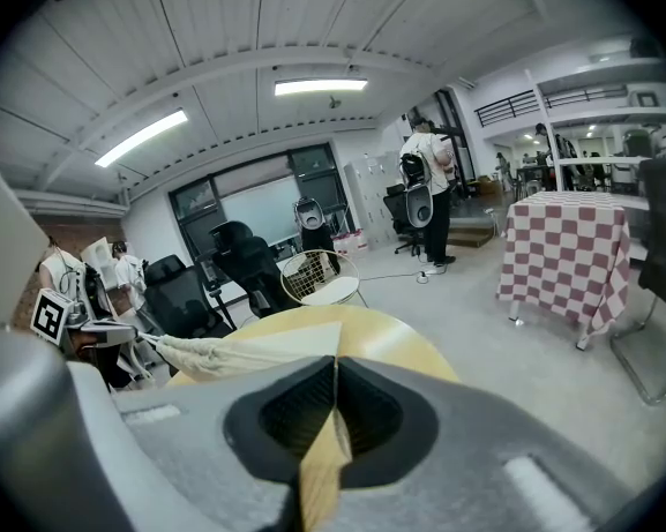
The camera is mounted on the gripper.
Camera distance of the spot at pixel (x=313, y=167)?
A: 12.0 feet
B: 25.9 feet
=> A
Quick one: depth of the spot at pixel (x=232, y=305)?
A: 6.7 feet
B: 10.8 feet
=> B
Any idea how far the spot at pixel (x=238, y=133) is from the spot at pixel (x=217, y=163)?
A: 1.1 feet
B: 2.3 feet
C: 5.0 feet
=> B
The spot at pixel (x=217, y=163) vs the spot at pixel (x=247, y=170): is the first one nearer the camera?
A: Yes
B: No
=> A
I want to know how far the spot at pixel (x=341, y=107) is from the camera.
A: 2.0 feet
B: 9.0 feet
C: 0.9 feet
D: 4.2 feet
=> B
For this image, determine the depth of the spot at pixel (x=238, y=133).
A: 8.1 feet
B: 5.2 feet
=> A
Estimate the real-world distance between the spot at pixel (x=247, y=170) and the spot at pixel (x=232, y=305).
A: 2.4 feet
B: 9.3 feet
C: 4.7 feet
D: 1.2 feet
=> B
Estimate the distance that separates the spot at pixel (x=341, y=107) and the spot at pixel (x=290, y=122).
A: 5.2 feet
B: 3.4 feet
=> B
